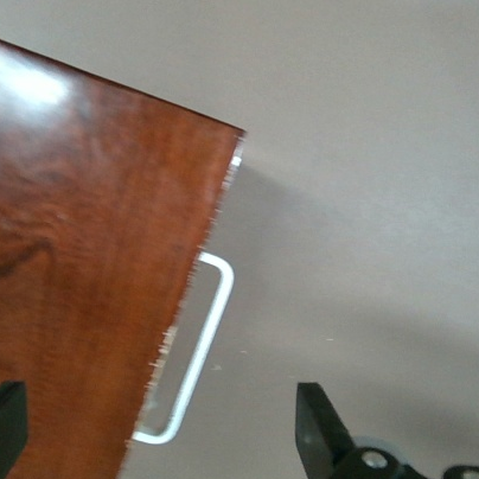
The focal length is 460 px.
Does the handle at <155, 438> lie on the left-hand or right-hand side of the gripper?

left

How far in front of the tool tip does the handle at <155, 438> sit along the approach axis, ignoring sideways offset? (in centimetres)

36.2 cm

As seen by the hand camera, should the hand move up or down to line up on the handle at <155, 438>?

down

